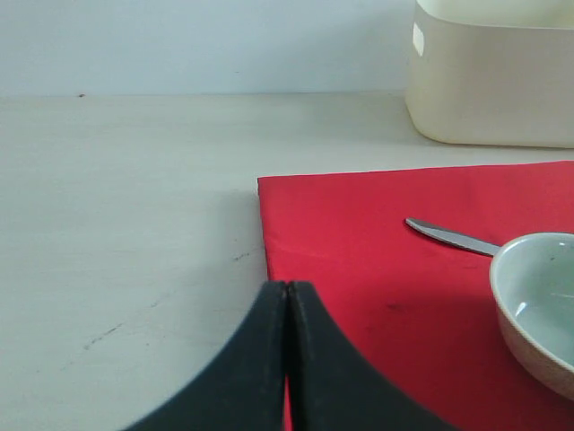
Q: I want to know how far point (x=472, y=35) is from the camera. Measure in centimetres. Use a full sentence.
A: Relative to the camera, point (x=472, y=35) sits at a depth of 43cm.
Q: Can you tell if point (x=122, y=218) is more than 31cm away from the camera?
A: yep
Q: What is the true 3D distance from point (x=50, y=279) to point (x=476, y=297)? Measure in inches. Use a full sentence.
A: A string stretched from point (x=50, y=279) to point (x=476, y=297) would measure 13in.
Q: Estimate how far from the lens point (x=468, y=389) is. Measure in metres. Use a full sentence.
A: The distance between the lens and point (x=468, y=389) is 0.27m.
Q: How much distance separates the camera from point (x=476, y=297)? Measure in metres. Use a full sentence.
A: Point (x=476, y=297) appears at a camera distance of 0.32m.
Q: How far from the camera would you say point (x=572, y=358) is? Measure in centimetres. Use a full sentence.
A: From the viewpoint of this photo, point (x=572, y=358) is 28cm away.
